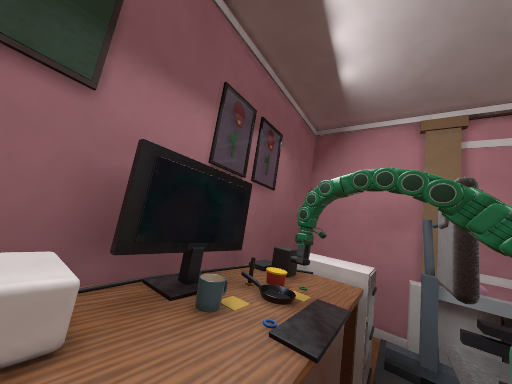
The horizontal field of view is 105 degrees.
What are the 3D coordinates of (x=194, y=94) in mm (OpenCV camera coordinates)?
(-417, -661, 1335)

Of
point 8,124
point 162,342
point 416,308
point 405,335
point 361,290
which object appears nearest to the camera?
point 162,342

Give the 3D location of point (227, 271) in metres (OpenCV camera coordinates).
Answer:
(-0.165, 0.461, 1.140)

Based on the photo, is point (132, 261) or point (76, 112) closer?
point (76, 112)

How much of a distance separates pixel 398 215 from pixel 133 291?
8.996 feet

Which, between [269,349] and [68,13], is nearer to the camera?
[269,349]

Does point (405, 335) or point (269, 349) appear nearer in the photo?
point (269, 349)

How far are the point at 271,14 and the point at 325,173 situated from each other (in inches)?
81.21

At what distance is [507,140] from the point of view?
1.99 meters

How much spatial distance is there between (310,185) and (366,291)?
2.00m

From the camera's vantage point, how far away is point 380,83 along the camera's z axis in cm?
206.9

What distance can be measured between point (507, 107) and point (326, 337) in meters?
3.05

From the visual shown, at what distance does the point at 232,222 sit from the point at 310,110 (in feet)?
7.61

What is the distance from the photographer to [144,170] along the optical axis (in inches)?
25.95

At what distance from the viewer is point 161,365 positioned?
39.1 centimetres

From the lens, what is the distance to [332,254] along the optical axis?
2714 mm

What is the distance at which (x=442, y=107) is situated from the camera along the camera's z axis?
7.455 ft

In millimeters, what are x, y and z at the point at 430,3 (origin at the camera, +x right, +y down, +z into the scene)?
(1178, -1273, 1329)

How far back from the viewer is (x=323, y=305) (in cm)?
81.0

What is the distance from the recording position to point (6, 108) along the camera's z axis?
706mm

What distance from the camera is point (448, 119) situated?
2234 millimetres

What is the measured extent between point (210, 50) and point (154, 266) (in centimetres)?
151.5

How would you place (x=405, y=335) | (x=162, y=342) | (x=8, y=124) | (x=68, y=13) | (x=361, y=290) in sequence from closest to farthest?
(x=162, y=342), (x=8, y=124), (x=68, y=13), (x=361, y=290), (x=405, y=335)
